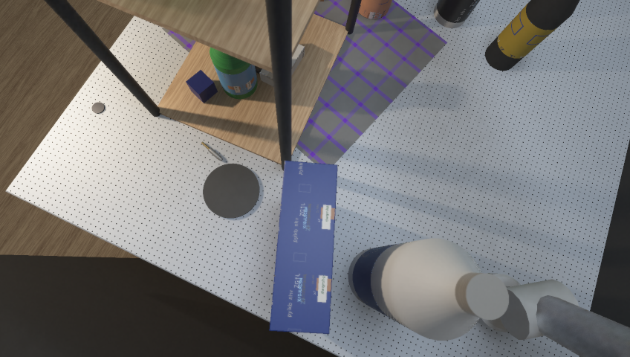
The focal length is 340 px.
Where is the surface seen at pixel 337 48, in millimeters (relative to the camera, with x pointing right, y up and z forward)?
(41, 236, 615)

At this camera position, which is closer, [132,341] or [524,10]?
[132,341]

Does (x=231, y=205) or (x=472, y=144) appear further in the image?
(x=472, y=144)

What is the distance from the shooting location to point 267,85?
1.929 ft

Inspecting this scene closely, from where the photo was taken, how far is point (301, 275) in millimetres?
321

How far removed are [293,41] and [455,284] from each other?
0.233 m

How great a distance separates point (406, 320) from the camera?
0.960 ft

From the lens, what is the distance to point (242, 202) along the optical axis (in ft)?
1.769

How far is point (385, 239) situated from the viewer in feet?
1.788

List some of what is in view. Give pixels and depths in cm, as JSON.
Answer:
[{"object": "coaster", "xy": [231, 190], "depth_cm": 54.3}, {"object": "bottle", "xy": [428, 287], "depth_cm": 26.8}, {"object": "box", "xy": [304, 249], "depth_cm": 32.7}, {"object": "cube", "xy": [202, 86], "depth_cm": 54.5}]

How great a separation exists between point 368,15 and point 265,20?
40.4 cm

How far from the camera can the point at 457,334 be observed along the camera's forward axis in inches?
11.19

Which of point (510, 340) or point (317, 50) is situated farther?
point (317, 50)

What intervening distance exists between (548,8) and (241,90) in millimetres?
478

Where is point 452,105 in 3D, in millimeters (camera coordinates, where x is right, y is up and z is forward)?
(248, 131, 611)

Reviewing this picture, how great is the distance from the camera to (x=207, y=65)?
589mm

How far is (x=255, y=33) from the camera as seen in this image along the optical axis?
0.946ft

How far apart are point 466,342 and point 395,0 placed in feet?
2.025
